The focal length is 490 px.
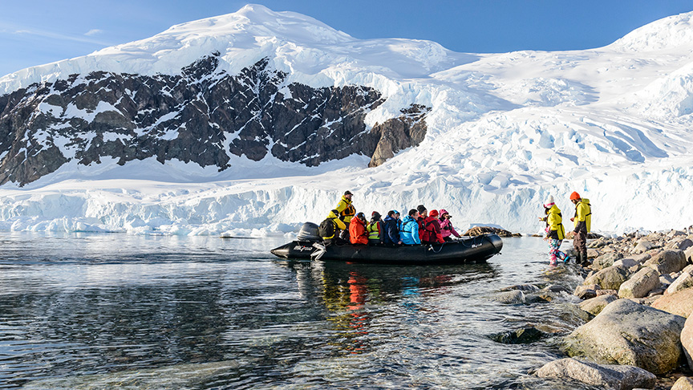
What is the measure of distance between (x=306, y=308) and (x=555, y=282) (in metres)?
5.38

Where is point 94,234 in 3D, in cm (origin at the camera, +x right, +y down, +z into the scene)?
(-1552, 244, 3012)

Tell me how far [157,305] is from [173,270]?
5.07 meters

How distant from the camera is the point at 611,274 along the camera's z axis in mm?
8414

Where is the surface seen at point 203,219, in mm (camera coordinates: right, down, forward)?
(-11069, 1891, 37844)

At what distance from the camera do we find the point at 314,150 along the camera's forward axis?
66.8m

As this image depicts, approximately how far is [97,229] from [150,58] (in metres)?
46.2

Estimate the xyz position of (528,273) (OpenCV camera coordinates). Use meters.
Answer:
(4.33, 1.85, 11.61)

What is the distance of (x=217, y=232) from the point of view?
32.2 m

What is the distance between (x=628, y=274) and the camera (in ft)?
27.7

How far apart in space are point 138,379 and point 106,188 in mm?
48119

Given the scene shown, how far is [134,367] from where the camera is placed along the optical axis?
438cm

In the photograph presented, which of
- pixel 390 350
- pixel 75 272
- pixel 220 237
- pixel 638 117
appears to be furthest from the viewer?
pixel 638 117

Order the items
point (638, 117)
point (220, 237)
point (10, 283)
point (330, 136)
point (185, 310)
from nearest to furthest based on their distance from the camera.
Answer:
point (185, 310), point (10, 283), point (220, 237), point (638, 117), point (330, 136)

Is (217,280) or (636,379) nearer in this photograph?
(636,379)

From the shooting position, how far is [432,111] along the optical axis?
5125cm

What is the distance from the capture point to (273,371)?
14.0ft

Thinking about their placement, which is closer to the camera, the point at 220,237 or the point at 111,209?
the point at 220,237

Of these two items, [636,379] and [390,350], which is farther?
[390,350]

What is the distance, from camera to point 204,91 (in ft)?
237

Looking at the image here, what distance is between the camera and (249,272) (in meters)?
12.0

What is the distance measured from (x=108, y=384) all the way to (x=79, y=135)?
72.2 m

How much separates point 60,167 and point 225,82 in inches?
981
